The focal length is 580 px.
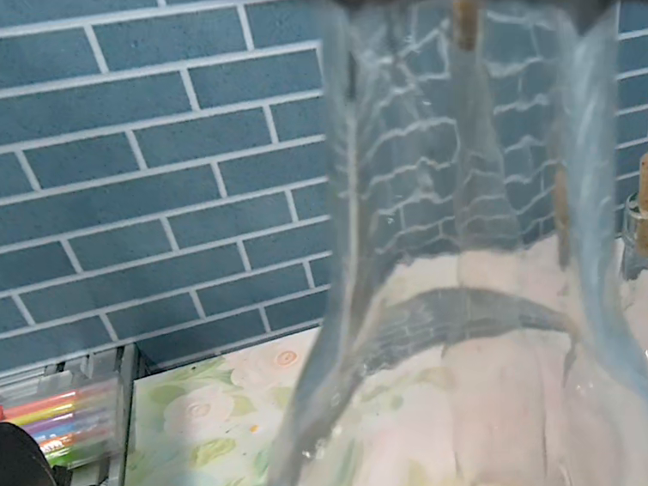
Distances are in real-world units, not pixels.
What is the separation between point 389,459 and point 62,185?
0.614 m

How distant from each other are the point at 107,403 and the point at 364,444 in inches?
22.39

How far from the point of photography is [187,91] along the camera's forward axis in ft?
2.030

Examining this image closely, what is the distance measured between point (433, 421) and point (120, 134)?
0.595 meters

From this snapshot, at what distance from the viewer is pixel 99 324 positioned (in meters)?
0.688

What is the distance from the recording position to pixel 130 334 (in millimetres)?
699

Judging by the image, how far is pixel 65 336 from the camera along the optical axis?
0.688 m

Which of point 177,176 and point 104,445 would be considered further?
point 177,176

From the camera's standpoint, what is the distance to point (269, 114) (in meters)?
0.638

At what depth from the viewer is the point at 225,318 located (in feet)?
2.338

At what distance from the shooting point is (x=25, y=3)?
0.577 meters

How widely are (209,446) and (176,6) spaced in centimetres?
36.3

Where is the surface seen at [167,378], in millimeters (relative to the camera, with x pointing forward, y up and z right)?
(644, -135, -155)

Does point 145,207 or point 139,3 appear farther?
point 145,207

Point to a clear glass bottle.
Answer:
(483, 443)

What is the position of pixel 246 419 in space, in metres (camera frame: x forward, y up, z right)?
(0.561, -0.157, -0.069)

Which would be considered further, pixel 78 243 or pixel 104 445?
pixel 78 243

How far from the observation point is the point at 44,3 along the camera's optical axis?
1.901 ft
